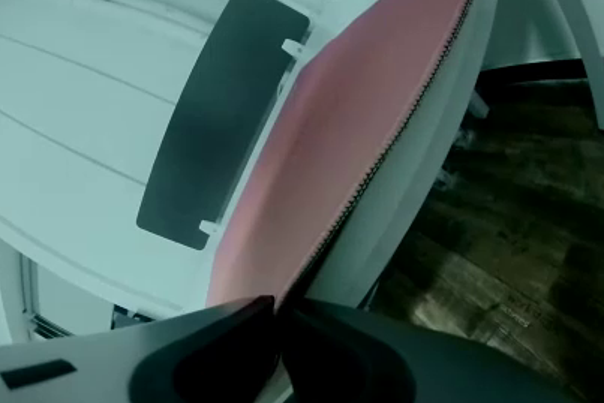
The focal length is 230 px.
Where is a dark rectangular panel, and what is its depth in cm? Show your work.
Position in the image: (215, 117)
Endpoints: (179, 100), (256, 136)
Size in the image = sqrt((256 - 179)**2 + (136 - 100)**2) = 85 px
True size ~ 23.9 cm
Distance from the camera = focal length * true size / size in the image = 230 * 23.9 / 85 = 64.7 cm
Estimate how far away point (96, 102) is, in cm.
57.7
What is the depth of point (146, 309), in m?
0.75
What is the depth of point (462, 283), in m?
0.60
